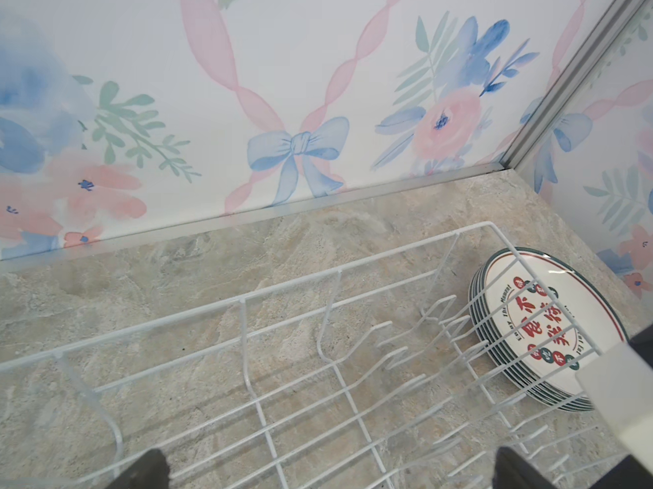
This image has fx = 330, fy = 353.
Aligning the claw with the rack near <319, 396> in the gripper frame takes 0.7 centimetres to the left and 16.3 centimetres down.
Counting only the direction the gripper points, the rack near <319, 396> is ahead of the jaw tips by 18.6 centimetres.
